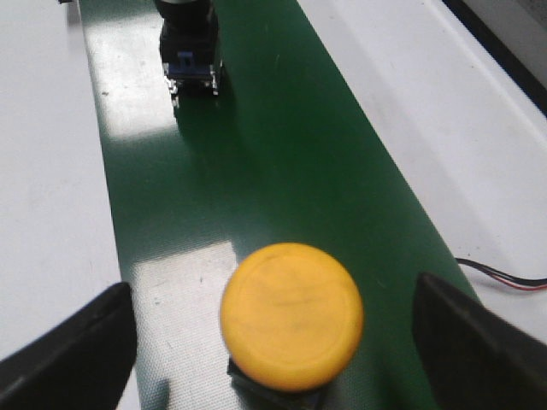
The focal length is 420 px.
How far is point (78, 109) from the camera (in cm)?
32.9
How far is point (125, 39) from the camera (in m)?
0.27
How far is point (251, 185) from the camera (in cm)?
21.2
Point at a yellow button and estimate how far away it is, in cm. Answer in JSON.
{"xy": [293, 315], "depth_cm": 11.3}
